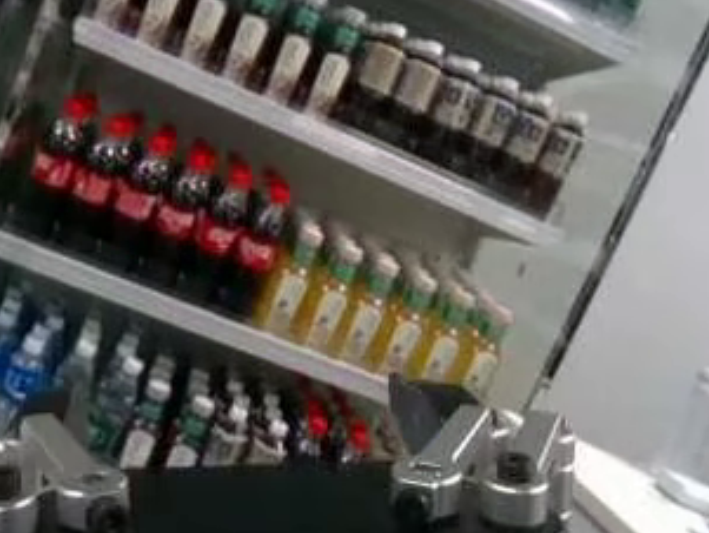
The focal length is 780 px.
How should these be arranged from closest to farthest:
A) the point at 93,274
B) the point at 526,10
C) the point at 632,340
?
the point at 93,274 < the point at 526,10 < the point at 632,340

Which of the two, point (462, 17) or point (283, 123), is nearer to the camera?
point (283, 123)

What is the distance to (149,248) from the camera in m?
1.261

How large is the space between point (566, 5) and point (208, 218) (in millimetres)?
697

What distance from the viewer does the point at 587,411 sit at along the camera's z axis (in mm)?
2157

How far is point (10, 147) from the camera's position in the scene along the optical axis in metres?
1.093

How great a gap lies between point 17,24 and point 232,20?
0.347 metres

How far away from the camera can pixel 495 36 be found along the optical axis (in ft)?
4.961

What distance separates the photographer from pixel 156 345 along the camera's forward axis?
146.2 cm

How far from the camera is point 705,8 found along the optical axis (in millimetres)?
1286

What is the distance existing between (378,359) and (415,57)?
0.511m

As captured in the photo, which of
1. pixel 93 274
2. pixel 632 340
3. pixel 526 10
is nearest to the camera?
pixel 93 274

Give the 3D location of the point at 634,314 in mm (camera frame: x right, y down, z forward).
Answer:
(719, 126, 2127)

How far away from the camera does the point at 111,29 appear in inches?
45.53

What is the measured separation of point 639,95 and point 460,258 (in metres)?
0.521

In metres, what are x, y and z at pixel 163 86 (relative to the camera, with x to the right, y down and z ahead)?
(-0.357, -0.335, 1.424)

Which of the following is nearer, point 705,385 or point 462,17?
point 705,385

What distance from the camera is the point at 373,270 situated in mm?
1340

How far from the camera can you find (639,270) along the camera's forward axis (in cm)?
210.0

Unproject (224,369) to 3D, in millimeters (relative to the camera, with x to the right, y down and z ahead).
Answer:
(-258, 201, 1515)

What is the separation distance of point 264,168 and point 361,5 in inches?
14.14

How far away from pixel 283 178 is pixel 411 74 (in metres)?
0.367

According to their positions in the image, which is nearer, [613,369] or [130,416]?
[130,416]
